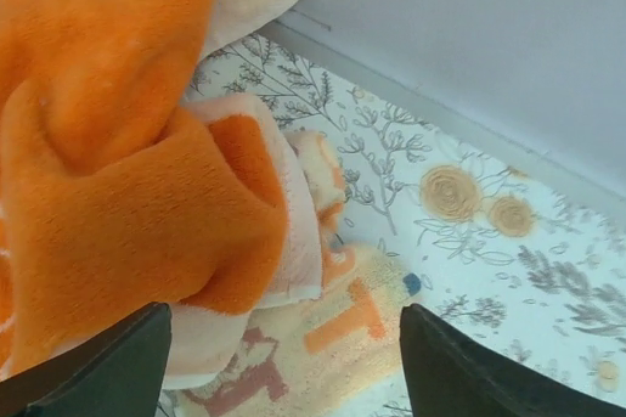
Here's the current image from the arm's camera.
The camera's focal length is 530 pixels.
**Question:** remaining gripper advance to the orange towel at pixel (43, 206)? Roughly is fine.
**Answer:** Roughly 5 centimeters ahead of the tips.

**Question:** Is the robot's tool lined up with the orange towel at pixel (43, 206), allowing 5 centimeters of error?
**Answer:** No.

